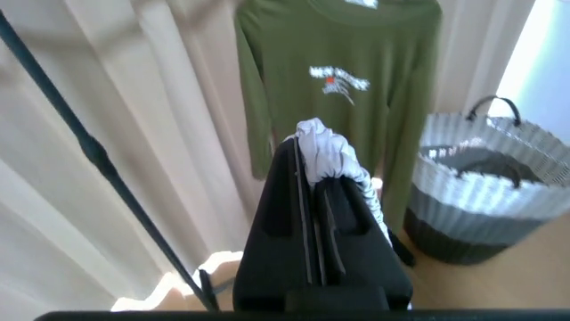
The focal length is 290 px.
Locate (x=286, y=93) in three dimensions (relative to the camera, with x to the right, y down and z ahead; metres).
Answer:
(0.015, -0.168, 0.719)

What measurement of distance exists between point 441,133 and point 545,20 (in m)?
0.649

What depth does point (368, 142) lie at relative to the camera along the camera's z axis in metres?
0.719

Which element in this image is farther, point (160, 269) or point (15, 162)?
point (160, 269)

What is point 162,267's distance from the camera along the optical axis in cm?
115.4

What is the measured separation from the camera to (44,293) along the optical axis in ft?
3.088

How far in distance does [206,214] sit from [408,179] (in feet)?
2.370

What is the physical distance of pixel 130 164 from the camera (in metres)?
0.795

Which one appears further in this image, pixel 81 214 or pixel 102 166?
pixel 81 214

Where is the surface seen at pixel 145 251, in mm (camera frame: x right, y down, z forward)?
(-491, 329, 1056)

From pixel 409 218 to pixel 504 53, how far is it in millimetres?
844

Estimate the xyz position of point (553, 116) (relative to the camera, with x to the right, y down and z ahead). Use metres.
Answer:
(1.210, -0.197, 1.261)

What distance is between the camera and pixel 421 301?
0.994 metres

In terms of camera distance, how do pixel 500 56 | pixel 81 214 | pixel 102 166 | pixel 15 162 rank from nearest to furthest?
1. pixel 102 166
2. pixel 15 162
3. pixel 81 214
4. pixel 500 56

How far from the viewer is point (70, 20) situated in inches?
22.92

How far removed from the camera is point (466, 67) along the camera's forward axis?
3.786 feet

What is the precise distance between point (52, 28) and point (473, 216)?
1.148 metres

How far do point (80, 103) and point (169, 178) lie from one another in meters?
0.374

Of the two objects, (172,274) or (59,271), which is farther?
(172,274)

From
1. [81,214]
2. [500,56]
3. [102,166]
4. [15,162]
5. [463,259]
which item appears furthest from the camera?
[500,56]

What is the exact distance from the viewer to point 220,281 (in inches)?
46.59

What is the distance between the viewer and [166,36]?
576mm

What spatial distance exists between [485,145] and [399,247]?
48.8 centimetres
